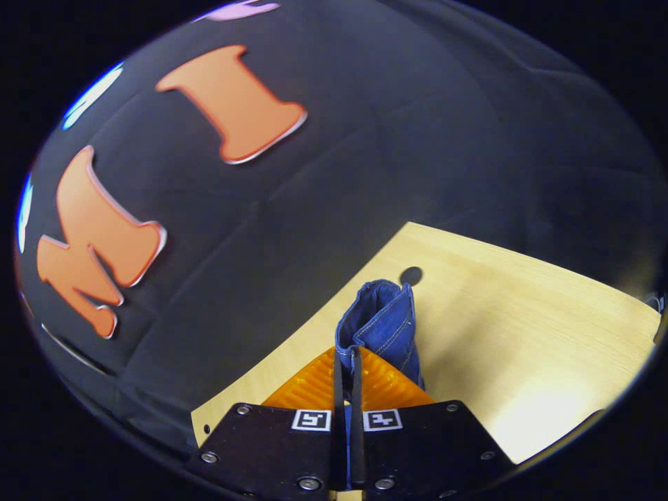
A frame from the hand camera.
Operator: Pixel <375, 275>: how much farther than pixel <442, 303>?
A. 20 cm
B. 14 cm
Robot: B. 14 cm
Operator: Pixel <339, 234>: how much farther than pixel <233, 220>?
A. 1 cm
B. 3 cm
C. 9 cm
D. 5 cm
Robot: C. 9 cm
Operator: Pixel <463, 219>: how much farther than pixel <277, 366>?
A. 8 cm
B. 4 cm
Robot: A. 8 cm
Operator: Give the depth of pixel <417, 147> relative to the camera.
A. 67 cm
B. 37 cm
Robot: B. 37 cm
